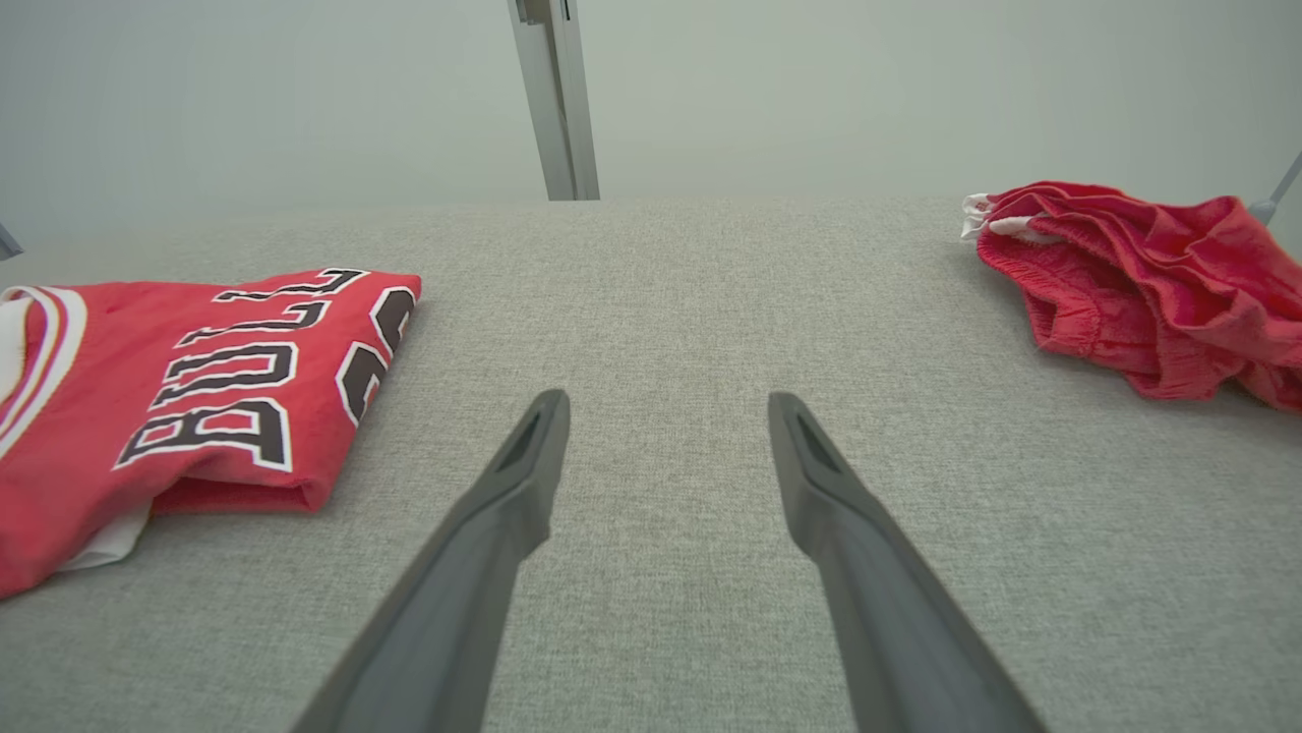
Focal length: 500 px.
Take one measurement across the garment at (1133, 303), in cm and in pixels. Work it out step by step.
Real size ~ 7.5 cm
Endpoints: (1127, 378), (1142, 201)
Size in pixels = sqrt((1142 - 1127)**2 + (378 - 201)**2) = 178 px
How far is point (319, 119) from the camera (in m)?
0.665
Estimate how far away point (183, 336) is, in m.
0.214
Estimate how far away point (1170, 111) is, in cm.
59.7
